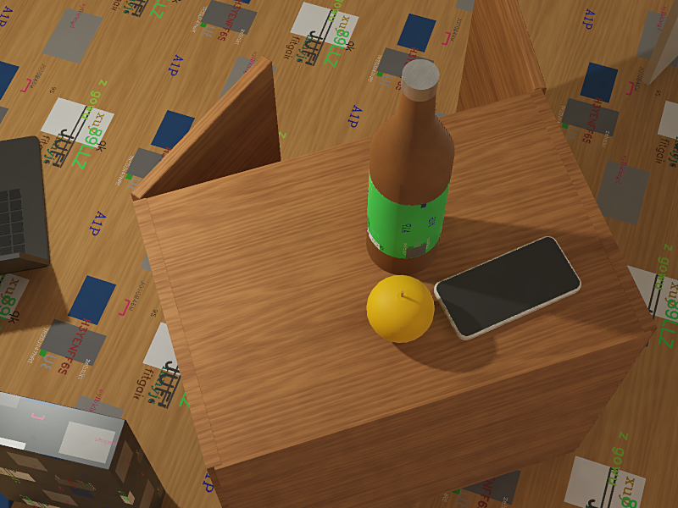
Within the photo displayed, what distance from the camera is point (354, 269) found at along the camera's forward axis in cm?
116.0

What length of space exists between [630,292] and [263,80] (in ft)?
1.56

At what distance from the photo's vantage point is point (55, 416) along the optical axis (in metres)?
1.21

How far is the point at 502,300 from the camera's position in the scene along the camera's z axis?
1135 mm

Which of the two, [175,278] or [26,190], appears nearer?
[175,278]

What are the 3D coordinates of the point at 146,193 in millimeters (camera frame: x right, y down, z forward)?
(-207, -65, 1202)

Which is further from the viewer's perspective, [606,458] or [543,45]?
[543,45]

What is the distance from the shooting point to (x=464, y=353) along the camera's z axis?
1119 millimetres

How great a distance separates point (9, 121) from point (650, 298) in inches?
39.43

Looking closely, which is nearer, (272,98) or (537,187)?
(537,187)

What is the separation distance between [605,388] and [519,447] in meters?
0.17

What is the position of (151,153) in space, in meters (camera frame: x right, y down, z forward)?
(-0.286, -0.153, 1.712)

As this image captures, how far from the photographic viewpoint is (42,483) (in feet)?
4.34

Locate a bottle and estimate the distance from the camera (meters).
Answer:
(409,177), 0.984 meters

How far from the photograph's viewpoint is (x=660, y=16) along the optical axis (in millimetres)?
1825

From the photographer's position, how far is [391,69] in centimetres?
178.0

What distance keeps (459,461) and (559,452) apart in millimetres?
200

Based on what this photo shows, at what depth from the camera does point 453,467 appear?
136.7 cm
